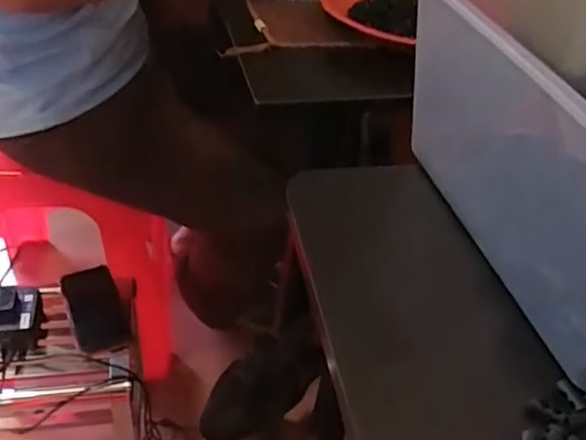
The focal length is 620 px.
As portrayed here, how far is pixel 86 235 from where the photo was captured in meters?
1.49

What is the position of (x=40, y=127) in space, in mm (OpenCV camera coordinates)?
(-334, -122, 809)

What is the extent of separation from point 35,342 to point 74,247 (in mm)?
693

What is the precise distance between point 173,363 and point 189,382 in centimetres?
4.9

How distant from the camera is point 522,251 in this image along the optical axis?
1.266 ft

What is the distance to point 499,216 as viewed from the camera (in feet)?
1.36

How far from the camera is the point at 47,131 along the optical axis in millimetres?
813

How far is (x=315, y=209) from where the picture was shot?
44.2cm

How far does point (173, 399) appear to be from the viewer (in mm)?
1193

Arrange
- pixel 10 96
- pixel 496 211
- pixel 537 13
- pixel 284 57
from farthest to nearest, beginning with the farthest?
pixel 10 96 > pixel 284 57 > pixel 537 13 > pixel 496 211

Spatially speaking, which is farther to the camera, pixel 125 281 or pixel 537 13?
pixel 125 281

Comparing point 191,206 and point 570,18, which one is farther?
point 191,206

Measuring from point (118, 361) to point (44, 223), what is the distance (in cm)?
74.3

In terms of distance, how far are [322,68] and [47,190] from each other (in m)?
0.47

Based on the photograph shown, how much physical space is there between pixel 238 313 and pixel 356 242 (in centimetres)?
72.3

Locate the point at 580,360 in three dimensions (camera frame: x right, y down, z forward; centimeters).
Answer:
(15.1, 7.4, 32.9)

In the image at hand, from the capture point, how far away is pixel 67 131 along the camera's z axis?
0.82m

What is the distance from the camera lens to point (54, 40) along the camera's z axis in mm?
796

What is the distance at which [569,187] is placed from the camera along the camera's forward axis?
0.34 metres

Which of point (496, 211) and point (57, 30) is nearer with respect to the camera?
point (496, 211)

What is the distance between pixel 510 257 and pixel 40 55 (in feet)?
2.14

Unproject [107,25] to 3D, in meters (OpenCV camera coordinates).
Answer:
(-0.264, -0.276, 0.873)

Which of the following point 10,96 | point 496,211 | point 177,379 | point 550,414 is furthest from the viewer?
point 177,379
